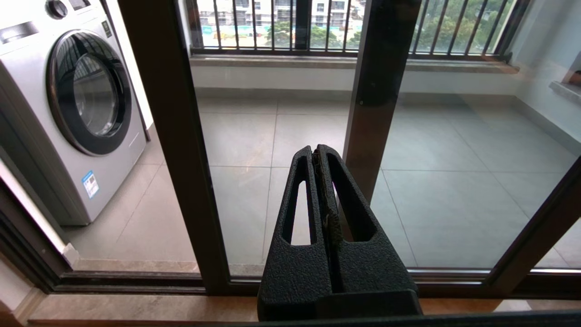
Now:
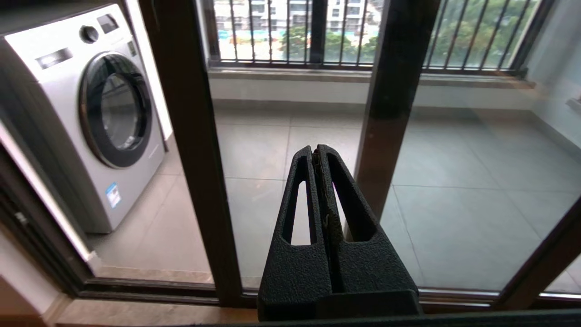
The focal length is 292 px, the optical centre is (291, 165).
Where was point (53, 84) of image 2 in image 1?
[16, 61]
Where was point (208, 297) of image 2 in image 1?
[194, 287]
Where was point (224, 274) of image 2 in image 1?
[210, 263]
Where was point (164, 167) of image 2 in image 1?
[145, 156]
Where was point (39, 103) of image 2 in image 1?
[3, 85]
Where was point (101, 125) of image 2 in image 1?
[75, 110]
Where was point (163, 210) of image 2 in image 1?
[144, 199]
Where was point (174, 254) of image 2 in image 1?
[157, 245]
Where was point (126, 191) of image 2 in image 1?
[104, 181]
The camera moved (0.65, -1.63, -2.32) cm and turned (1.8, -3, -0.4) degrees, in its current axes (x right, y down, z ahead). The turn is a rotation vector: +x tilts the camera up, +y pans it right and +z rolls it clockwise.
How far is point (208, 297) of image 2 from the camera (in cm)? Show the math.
In image 1: (194, 287)
Lens distortion: small
With the camera's turn undone = (194, 287) rotated by (-1.8, 3, 0.4) degrees = (209, 295)
Disparity in y = 295 - 297 = -2 px, too small to triangulate
Estimated depth ≈ 97.3 cm
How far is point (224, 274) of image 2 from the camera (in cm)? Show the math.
In image 1: (210, 263)
Lens distortion: small
With the camera's turn undone = (210, 263) rotated by (-1.8, 3, 0.4) degrees = (225, 271)
Disparity in y = 271 - 274 = -3 px, too small to triangulate
Estimated depth ≈ 87.3 cm
